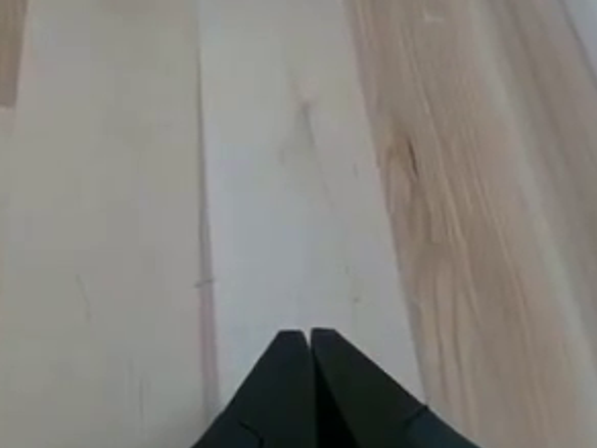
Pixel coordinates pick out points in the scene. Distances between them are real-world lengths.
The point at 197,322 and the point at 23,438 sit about 4.0 centimeters from each other.
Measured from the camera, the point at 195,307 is 13.6 centimeters away.
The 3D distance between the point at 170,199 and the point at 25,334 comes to 4.4 centimeters.
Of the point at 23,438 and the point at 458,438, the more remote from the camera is the point at 23,438.
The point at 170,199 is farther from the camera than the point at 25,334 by 2.5 centimeters.
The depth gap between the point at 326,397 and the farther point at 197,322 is 5.2 centimeters.
